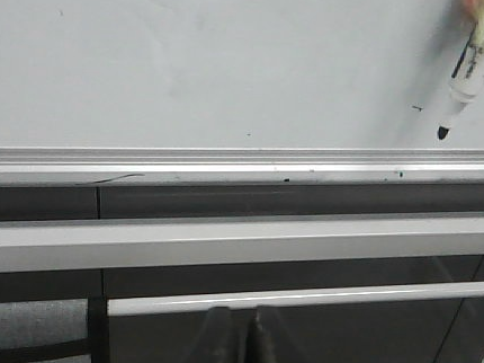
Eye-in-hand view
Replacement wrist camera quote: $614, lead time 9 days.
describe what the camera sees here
The lower part of a whiteboard with a few dark marks, a marker held against it at the right, and light metal rails over a dark background below.

The board at pixel 167,42: how far in front of the fingers, along the direction the hand points, in cm? Tell me briefly.
Around 14.8 cm forward.

how far left-right is the board at pixel 167,42 relative to the hand
(in cm) Answer in a sentence.
My estimate is 3.1 cm left.

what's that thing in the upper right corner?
A marker, tip pointing down

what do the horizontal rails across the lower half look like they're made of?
They look like metal, probably aluminum or painted steel.

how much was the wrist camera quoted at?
The wrist camera was quoted at $614.

